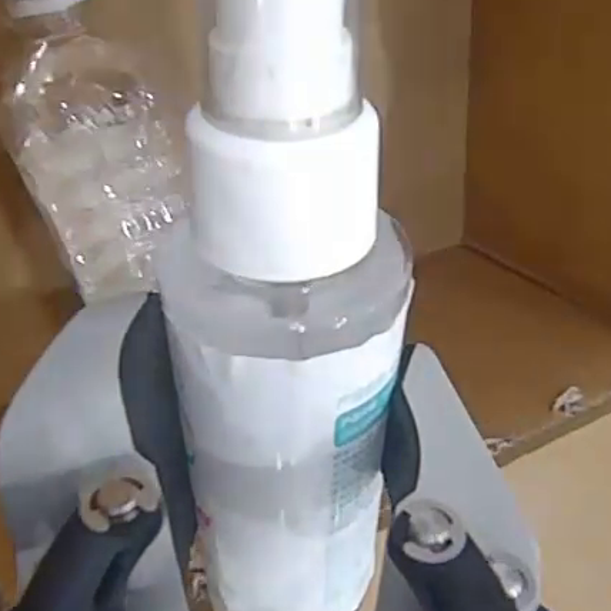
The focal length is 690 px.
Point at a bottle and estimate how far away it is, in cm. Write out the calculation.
Position in the image: (84, 133)
Edges: (11, 153), (147, 85)
Size in the image = sqrt((147 - 11)**2 + (153 - 85)**2) = 152 px
True size ~ 5.8 cm
Distance = focal length * true size / size in the image = 690 * 5.8 / 152 = 26.3 cm
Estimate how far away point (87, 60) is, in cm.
25.7
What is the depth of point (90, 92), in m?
0.258
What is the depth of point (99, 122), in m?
0.258
